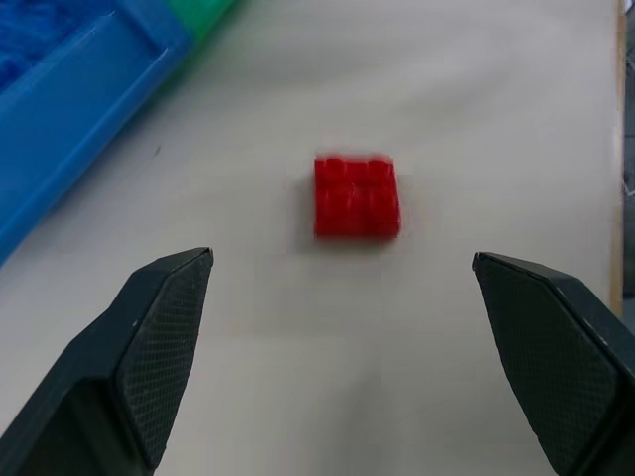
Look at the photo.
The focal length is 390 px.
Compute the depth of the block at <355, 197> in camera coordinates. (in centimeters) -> ~15 centimeters
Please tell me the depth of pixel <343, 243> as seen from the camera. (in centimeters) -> ~15 centimeters
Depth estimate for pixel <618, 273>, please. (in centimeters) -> ~15 centimeters
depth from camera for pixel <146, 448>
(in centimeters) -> ~6 centimeters
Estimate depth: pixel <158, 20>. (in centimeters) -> ~14 centimeters
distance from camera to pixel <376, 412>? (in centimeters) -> ~12 centimeters
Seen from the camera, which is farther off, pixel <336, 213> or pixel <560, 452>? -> pixel <336, 213>
